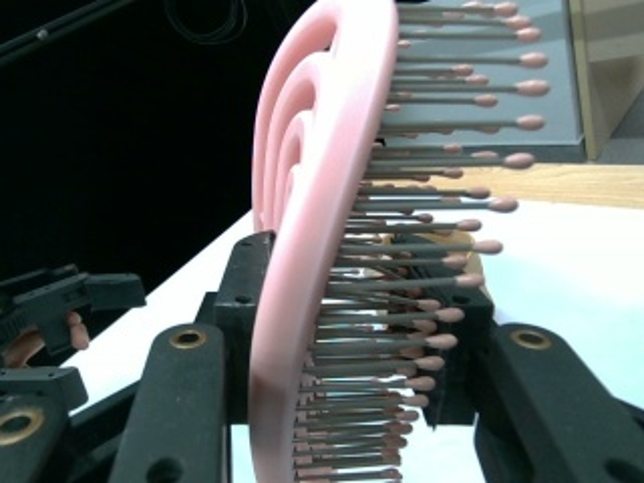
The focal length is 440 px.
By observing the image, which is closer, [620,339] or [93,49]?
[620,339]

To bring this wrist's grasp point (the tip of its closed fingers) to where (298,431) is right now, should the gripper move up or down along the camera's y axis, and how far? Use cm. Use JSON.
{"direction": "down", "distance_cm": 3.1}

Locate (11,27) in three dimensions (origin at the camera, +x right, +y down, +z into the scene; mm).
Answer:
(-738, -509, 988)

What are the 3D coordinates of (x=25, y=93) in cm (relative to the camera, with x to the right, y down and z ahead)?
(-72.9, -36.4, 102.6)

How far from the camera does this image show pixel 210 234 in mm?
1546

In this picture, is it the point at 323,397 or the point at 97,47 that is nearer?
the point at 323,397

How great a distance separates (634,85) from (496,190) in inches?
61.09

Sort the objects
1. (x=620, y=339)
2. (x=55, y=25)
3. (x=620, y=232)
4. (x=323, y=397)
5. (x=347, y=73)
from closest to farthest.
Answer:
(x=347, y=73)
(x=323, y=397)
(x=620, y=339)
(x=620, y=232)
(x=55, y=25)

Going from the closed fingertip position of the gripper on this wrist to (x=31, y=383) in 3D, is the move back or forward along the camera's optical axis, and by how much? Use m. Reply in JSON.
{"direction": "forward", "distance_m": 0.091}

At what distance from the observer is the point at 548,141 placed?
1.486 m

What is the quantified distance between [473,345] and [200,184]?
1457 millimetres

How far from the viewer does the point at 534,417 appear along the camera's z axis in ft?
0.190

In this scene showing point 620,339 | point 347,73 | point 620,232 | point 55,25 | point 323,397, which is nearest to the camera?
point 347,73

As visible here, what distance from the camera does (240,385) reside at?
2.98 inches

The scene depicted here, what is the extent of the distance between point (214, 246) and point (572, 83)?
1244 mm

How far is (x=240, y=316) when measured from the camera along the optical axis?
0.247 ft

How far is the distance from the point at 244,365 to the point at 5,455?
3.6 centimetres

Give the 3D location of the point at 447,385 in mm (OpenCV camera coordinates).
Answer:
(23, 27, 83)

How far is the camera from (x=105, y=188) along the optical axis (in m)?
1.209

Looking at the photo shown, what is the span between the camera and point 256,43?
4.896ft

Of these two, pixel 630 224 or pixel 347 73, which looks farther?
pixel 630 224

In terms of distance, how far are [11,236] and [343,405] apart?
1.250m

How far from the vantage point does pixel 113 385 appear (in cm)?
44.6

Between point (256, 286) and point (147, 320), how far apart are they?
491mm

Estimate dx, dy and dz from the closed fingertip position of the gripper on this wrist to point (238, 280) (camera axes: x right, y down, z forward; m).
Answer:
(-0.019, 0.001, -0.028)

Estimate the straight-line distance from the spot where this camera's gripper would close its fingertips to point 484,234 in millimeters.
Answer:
335

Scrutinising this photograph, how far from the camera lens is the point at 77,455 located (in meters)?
0.058
